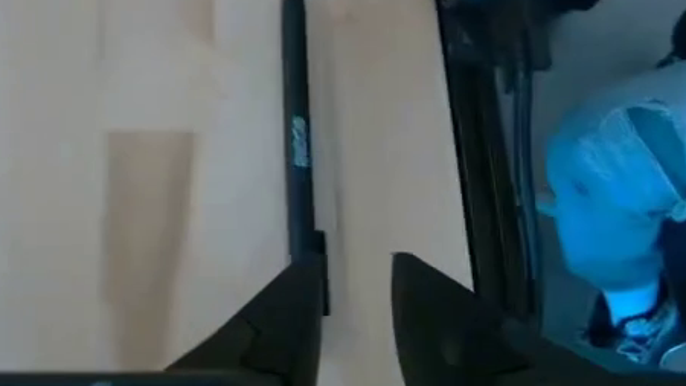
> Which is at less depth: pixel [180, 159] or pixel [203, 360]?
pixel [203, 360]
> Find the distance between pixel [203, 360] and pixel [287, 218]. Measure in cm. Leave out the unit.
11.7
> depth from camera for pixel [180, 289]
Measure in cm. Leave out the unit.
16.3
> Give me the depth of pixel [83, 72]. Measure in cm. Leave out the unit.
17.4
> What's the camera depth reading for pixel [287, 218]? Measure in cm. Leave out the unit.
17.6
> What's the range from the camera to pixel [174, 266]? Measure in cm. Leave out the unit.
16.4
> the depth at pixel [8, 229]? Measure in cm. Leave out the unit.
15.6
